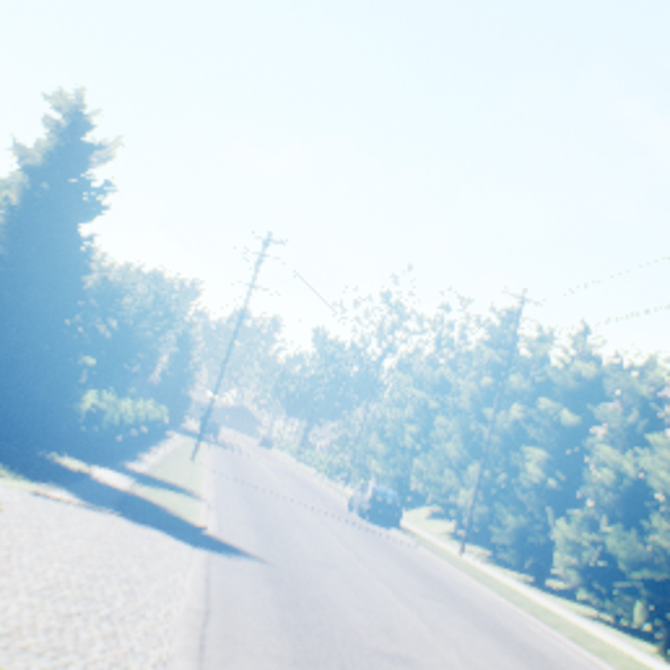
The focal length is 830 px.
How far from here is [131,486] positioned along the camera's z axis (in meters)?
23.1

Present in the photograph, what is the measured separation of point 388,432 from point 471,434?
21.2 m

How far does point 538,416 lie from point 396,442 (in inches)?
1104

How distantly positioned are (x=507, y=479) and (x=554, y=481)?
6.39m

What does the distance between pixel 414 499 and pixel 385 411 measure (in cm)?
1164

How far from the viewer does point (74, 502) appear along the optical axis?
1750 centimetres

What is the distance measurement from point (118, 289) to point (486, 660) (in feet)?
61.4

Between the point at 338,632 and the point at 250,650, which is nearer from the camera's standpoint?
the point at 250,650

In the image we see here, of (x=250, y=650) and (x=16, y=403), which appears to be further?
(x=16, y=403)

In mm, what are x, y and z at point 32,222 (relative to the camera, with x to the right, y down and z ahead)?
(-8455, -3281, 23141)

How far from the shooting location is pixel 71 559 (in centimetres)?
1240

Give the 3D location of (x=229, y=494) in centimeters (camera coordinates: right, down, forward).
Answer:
(-377, 546, 3161)

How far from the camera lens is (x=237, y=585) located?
1473cm

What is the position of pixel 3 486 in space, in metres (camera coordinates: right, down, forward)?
(-6.45, 2.80, 17.10)

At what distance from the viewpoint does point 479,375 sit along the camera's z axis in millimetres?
47722

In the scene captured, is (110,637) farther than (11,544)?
No

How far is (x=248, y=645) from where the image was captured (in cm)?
1111

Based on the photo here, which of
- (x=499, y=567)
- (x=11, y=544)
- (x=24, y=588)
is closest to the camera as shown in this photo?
(x=24, y=588)

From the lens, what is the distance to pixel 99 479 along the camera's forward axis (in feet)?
74.0

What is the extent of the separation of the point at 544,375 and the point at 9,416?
26304mm

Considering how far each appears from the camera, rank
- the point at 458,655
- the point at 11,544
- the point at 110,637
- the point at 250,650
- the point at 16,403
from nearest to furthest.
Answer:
the point at 110,637 → the point at 250,650 → the point at 11,544 → the point at 458,655 → the point at 16,403

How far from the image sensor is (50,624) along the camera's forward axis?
9.17 metres

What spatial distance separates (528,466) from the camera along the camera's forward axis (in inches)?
1392
